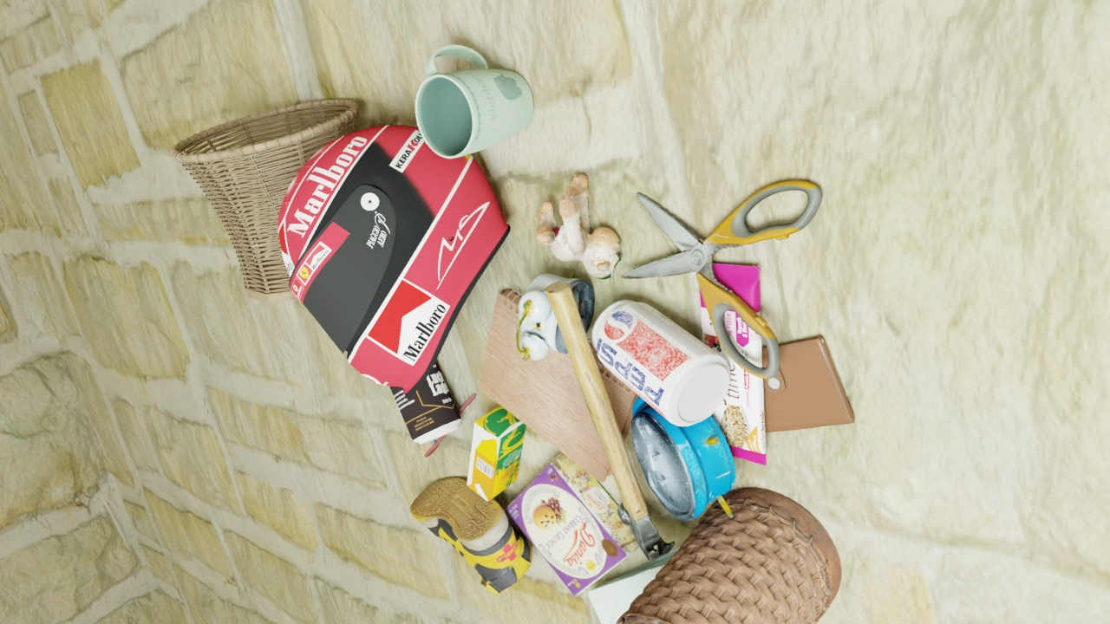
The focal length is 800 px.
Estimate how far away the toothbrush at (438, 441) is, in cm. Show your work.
Opposite edges: (476, 395), (424, 456)
Physical size across the line of sight ≈ 11.5 cm
Size in pixels = √((476 - 424)² + (456 - 395)²) = 80 px
Depth = focal length × physical size / size in pixels = 800 × 11.5 / 80 = 115.0 cm
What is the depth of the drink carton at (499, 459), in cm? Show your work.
Opposite edges: (501, 406), (487, 501)
Physical size across the line of sight ≈ 12.6 cm
Size in pixels = √((501 - 487)² + (501 - 406)²) = 96 px
Depth = focal length × physical size / size in pixels = 800 × 12.6 / 96 = 105.0 cm
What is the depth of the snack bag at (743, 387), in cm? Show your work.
Opposite edges: (728, 263), (739, 458)
Physical size across the line of sight ≈ 18.9 cm
Size in pixels = √((739 - 728)² + (458 - 263)²) = 195 px
Depth = focal length × physical size / size in pixels = 800 × 18.9 / 195 = 77.5 cm
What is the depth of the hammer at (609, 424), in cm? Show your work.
Opposite edges: (551, 285), (657, 558)
Physical size across the line of sight ≈ 30.7 cm
Size in pixels = √((657 - 551)² + (558 - 285)²) = 293 px
Depth = focal length × physical size / size in pixels = 800 × 30.7 / 293 = 83.8 cm
